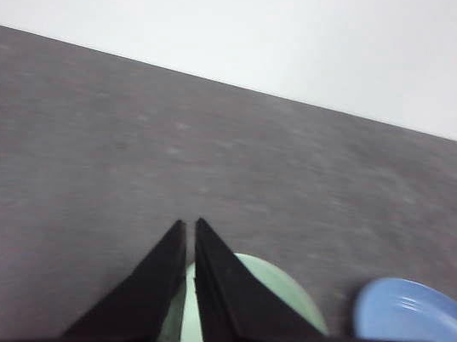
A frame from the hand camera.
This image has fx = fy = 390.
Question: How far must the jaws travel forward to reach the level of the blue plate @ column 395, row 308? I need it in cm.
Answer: The fingertips would draw level with the blue plate @ column 395, row 308 after a forward move of 25.2cm.

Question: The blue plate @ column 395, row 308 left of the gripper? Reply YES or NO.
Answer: NO.

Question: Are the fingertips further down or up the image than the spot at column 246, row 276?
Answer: In the image, the fingertips appear further up.

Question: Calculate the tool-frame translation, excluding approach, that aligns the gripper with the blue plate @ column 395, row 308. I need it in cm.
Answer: The sideways and vertical offset from the gripper's axis to the blue plate @ column 395, row 308 is 23.9cm right and 27.6cm down.

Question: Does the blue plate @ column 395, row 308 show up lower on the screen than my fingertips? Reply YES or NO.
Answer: YES.

